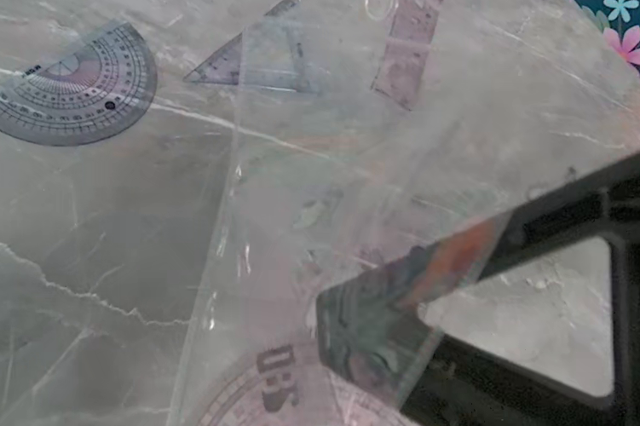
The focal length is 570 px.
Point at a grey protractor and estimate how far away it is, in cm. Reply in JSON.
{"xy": [77, 101], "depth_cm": 29.4}
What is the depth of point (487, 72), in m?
0.446
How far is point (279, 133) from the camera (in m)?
0.335
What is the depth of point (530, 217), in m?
0.105
